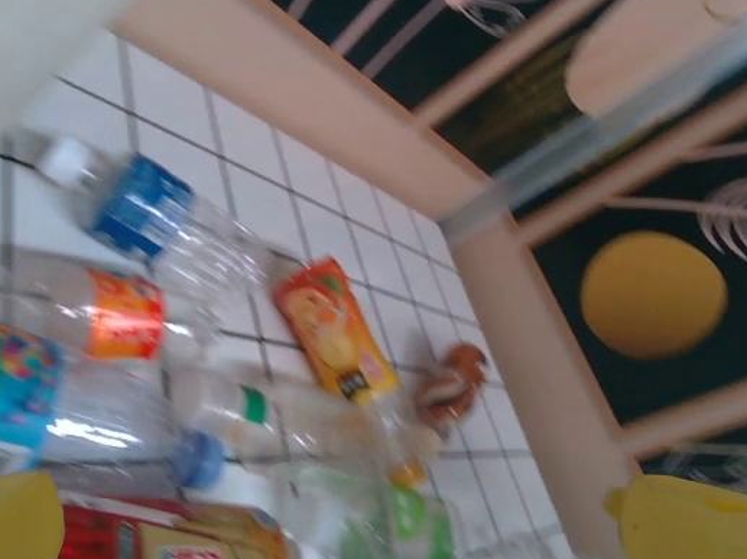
Query: Planning a pinch grasp: is the red label located at x=127, y=312 narrower than the 9 centimetres finger gap? Write 1 for yes and 0 for no.
Result: 1
Query: Give me the depth of the red label located at x=127, y=312. [centimetres] Round it. Answer in a sentence.
Result: The camera's distance to the red label located at x=127, y=312 comes out to 31 centimetres.
Query: distance camera the white ribbed cap located at x=67, y=161
[centimetres] Round it. Answer in a sentence.
Result: The camera depth at the white ribbed cap located at x=67, y=161 is 35 centimetres.
